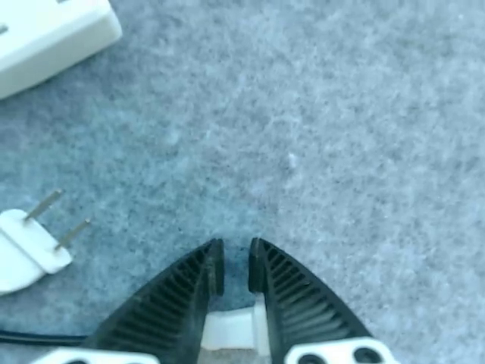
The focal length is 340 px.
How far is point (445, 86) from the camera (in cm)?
15.1
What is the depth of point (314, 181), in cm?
14.6
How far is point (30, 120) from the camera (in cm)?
13.5
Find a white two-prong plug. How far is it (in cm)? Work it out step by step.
Position in the image: (32, 254)
Edge pixels: (26, 212), (51, 274)
Span in the image = sqrt((51 - 26)^2 + (274 - 212)^2) = 67 px
Actual span: about 2.5 cm
Distance from the camera = focal length * actual span / span in the image = 340 * 2.5 / 67 = 12.7 cm
